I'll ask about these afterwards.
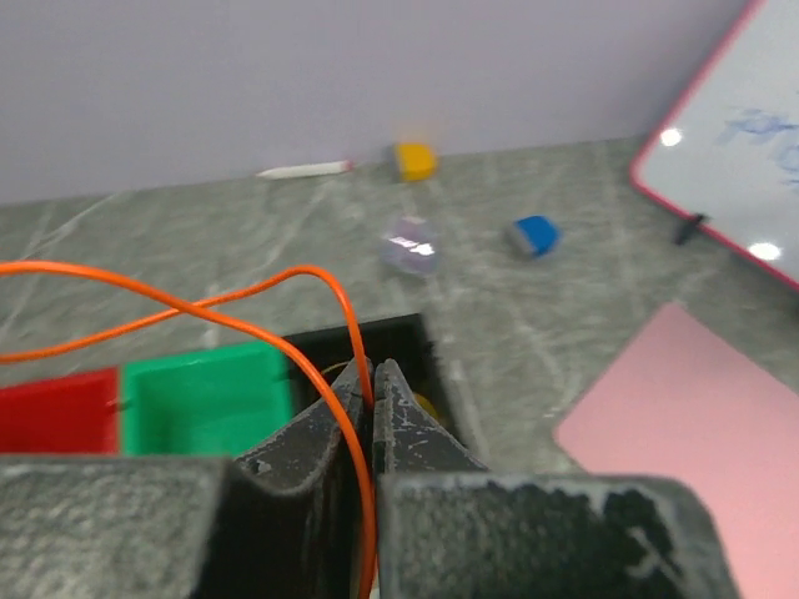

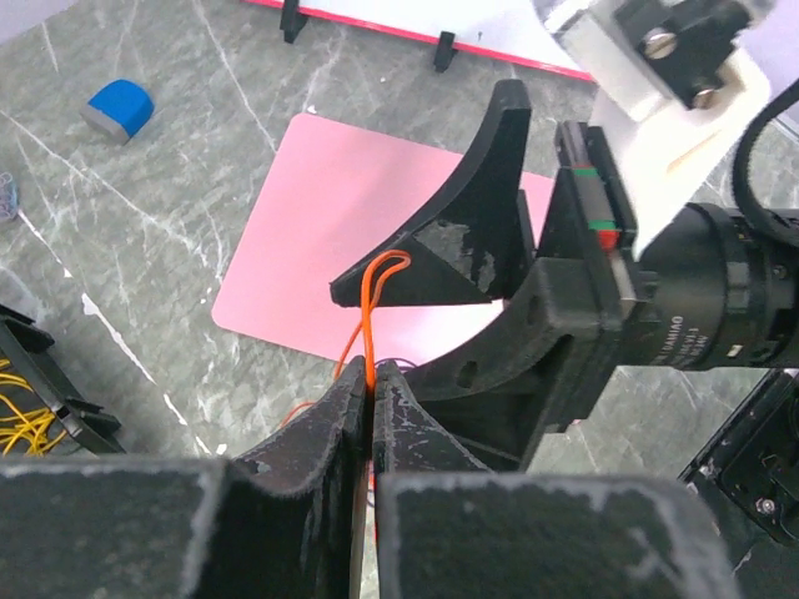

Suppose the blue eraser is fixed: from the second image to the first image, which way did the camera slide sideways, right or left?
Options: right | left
left
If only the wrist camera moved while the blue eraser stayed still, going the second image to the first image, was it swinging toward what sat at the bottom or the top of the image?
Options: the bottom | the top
the top
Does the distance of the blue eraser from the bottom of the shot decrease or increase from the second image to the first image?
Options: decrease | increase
decrease
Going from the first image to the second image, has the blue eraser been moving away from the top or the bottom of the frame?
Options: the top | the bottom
the bottom
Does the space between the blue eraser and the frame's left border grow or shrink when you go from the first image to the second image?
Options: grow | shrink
shrink
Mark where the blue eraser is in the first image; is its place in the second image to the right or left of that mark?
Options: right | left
left
